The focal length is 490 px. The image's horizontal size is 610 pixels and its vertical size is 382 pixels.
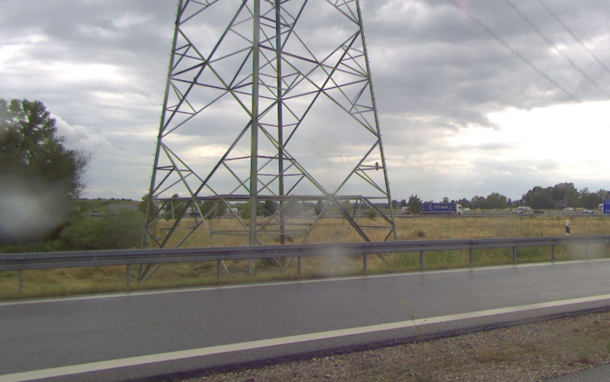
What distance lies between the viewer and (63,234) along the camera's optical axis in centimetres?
4262

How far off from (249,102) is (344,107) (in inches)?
345

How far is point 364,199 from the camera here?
28.6 metres

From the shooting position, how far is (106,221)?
4203cm

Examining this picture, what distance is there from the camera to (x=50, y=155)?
47.6 metres

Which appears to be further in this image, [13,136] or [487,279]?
[13,136]

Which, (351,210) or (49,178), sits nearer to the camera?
(351,210)

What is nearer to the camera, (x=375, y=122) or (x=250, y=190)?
(x=250, y=190)

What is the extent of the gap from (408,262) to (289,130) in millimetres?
19252

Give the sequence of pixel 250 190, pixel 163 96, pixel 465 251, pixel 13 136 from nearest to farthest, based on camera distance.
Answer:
pixel 465 251 → pixel 250 190 → pixel 163 96 → pixel 13 136

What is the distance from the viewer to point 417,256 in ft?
58.4

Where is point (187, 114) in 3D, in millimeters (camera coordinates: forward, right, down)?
(29000, -6602, -4174)

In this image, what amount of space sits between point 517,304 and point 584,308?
1043 mm

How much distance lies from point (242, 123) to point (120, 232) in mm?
24175

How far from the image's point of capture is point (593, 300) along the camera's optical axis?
7898 millimetres

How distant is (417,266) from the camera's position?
13837mm

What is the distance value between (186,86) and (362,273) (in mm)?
17089

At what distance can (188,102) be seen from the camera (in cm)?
2891

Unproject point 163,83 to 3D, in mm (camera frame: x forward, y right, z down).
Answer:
(27792, -7608, -5593)

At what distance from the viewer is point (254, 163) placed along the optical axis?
69.5 ft

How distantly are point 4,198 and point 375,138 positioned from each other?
32.6 metres

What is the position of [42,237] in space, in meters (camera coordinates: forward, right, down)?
(41.60, -20.81, 3.62)

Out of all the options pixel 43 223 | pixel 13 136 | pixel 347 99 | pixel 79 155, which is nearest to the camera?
pixel 347 99
